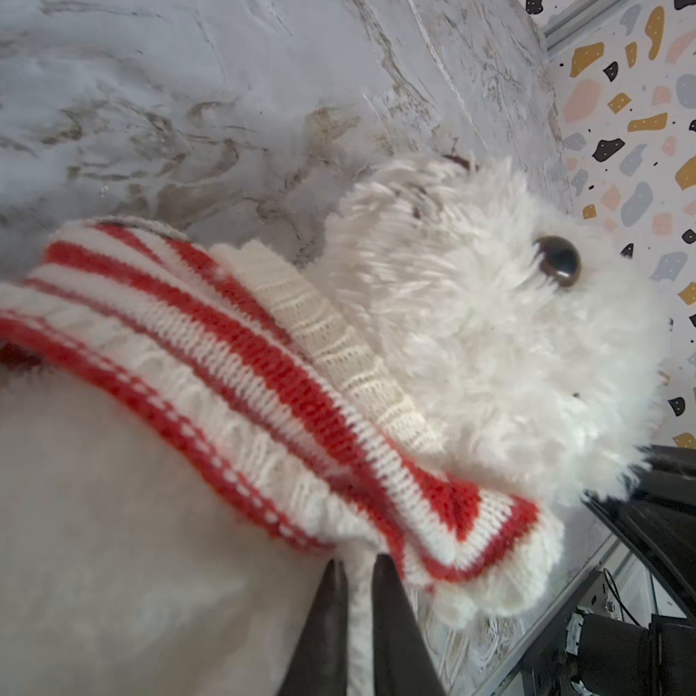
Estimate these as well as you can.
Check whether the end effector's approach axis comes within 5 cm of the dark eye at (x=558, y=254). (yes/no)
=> No.
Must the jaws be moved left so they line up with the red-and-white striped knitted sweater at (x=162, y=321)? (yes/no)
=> Yes.
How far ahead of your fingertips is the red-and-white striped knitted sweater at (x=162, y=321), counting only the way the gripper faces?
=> Around 27 mm.
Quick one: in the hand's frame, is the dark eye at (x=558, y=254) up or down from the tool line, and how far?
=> Up: 59 mm.
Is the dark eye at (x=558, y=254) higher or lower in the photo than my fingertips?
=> Higher.
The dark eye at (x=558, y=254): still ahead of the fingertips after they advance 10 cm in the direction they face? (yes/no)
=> No.
